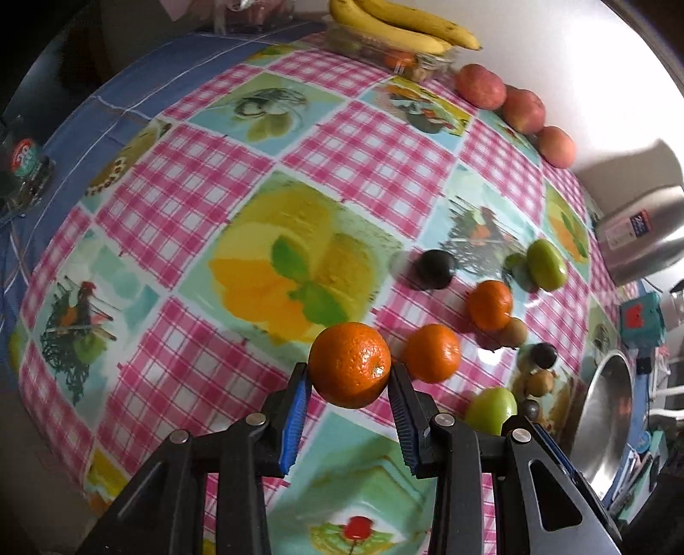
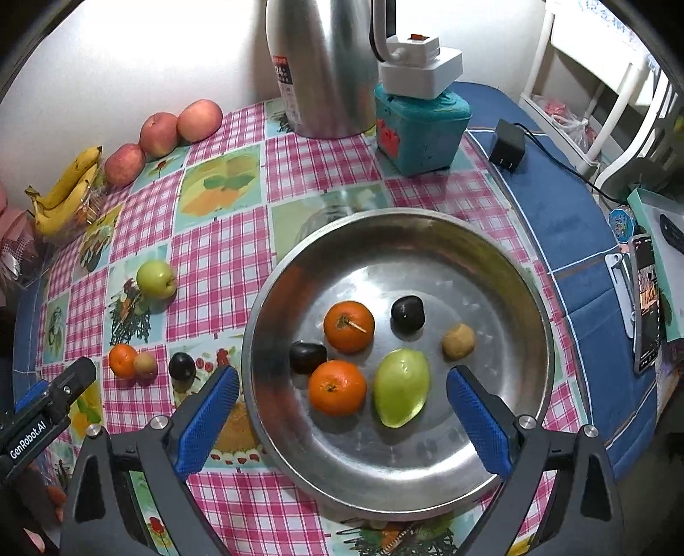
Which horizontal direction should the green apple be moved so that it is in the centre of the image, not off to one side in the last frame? right
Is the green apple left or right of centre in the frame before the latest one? right
